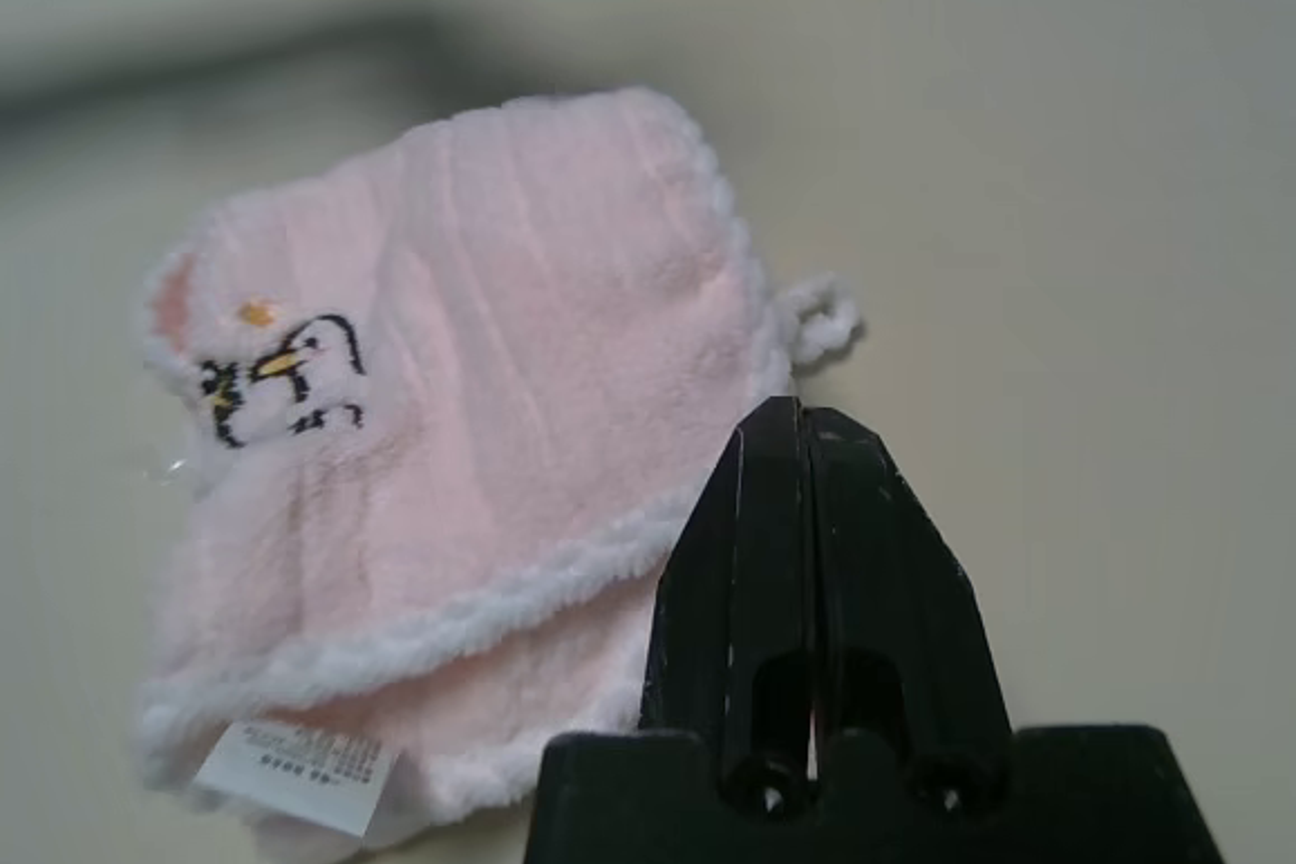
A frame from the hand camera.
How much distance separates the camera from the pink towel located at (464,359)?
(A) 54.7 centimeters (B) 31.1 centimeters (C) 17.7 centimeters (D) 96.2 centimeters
(C) 17.7 centimeters
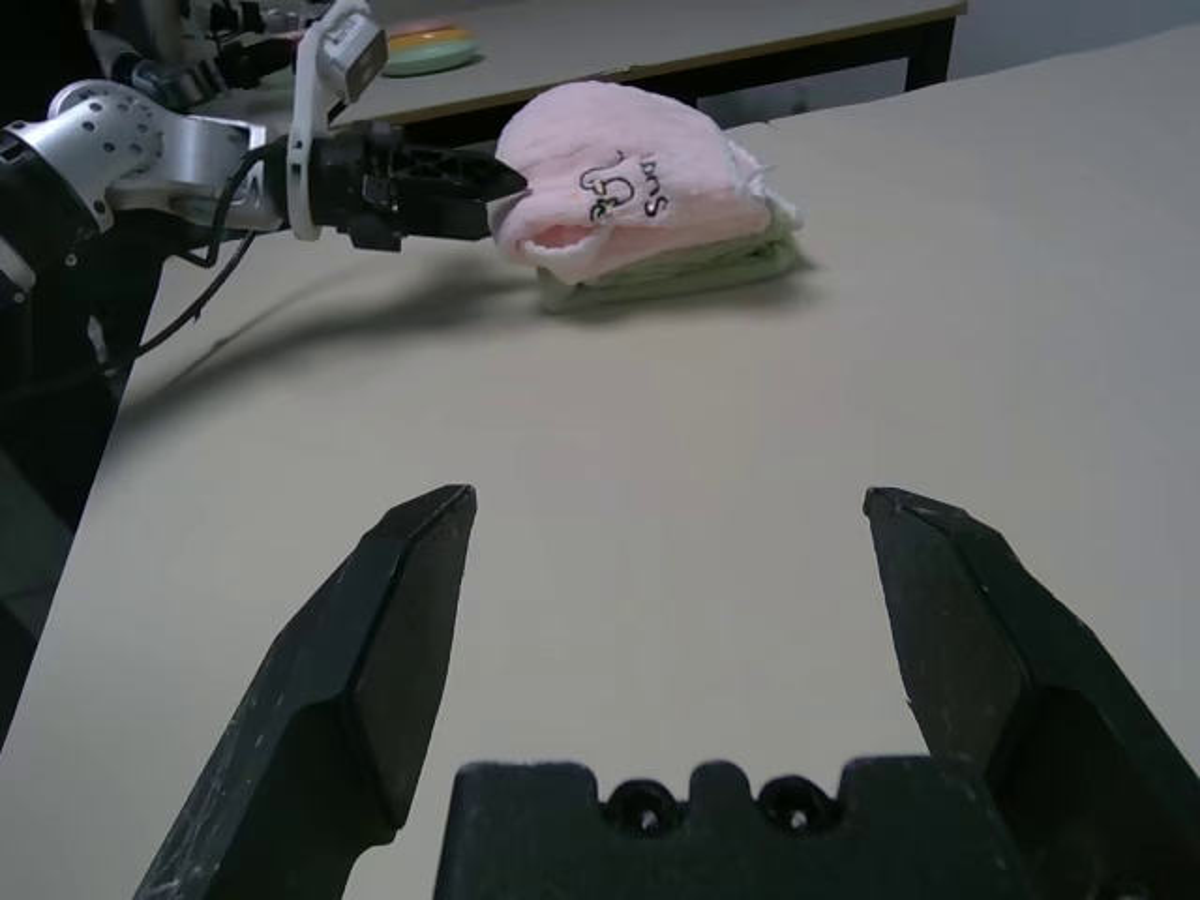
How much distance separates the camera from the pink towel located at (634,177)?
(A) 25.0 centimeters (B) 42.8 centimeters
(B) 42.8 centimeters
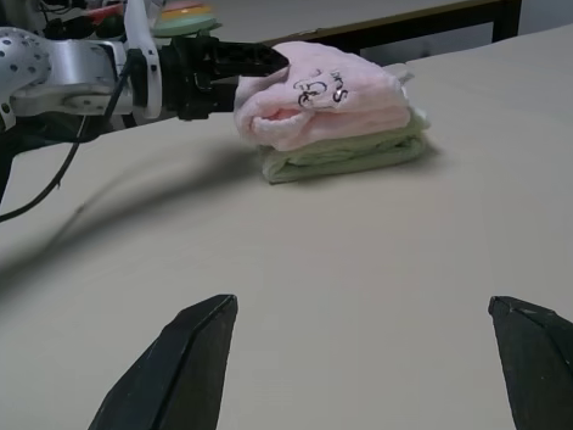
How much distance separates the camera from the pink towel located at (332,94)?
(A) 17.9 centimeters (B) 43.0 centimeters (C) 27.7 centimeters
(B) 43.0 centimeters
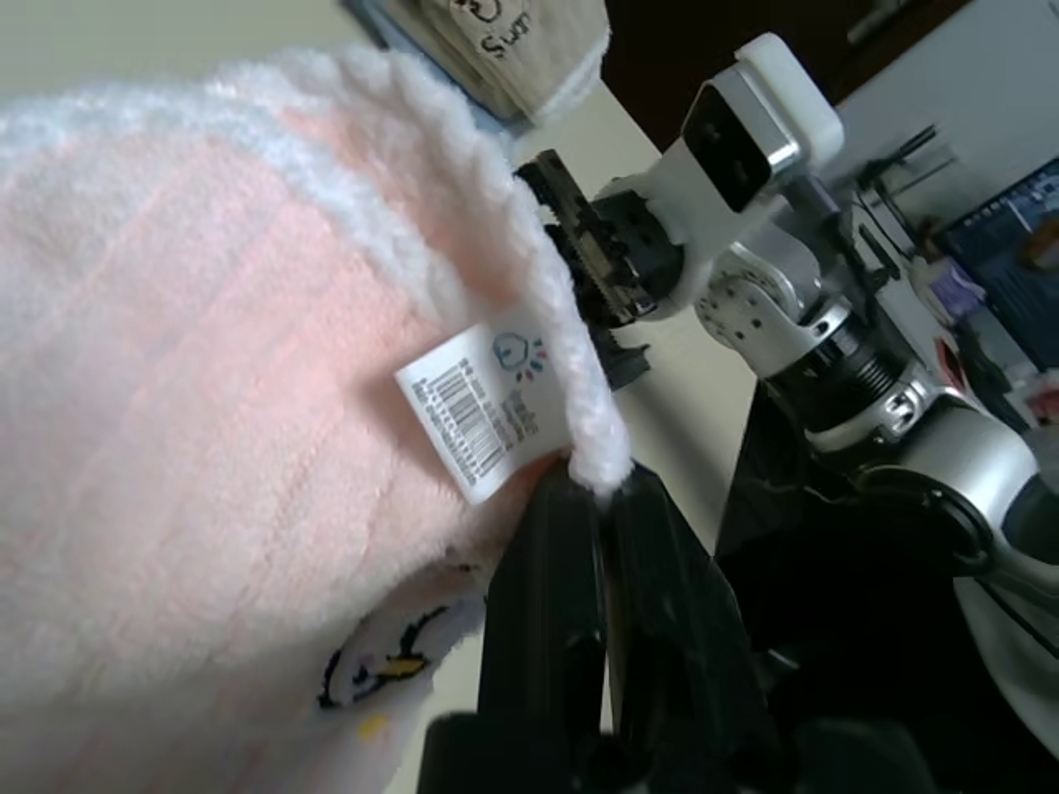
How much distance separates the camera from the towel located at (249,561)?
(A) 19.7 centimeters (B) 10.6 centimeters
(B) 10.6 centimeters
